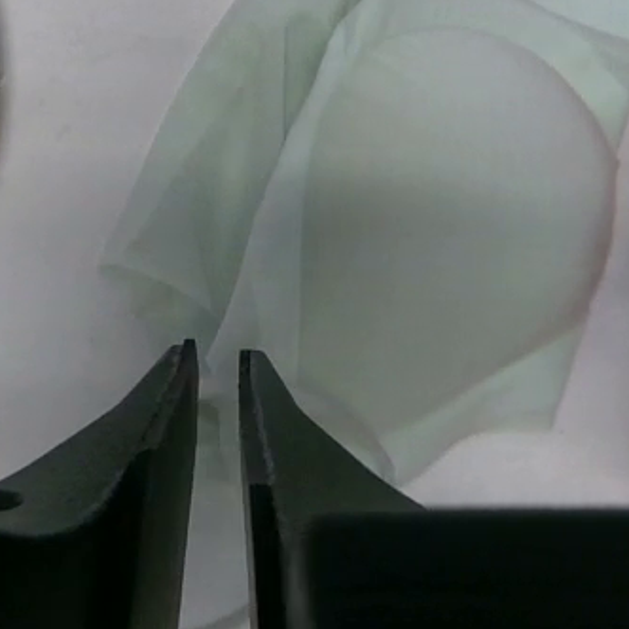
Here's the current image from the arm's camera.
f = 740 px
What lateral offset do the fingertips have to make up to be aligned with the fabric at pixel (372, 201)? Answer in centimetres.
right 4.3 centimetres

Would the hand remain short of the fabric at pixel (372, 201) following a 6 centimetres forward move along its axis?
yes

